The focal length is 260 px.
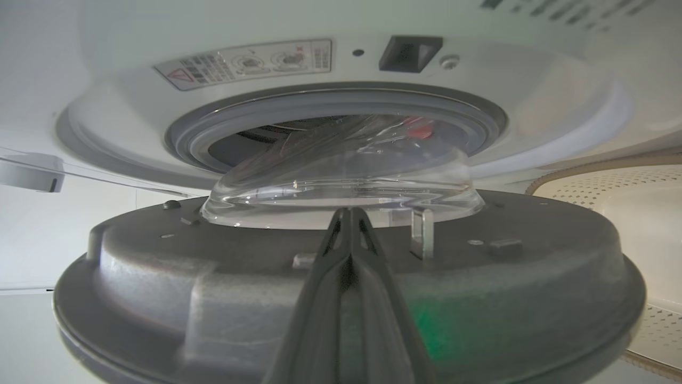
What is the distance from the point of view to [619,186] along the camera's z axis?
289 mm

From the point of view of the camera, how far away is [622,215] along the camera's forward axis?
34.7 centimetres

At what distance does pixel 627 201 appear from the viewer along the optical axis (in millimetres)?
313

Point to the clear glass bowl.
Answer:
(341, 181)

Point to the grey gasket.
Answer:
[330,98]

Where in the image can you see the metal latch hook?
(423, 232)
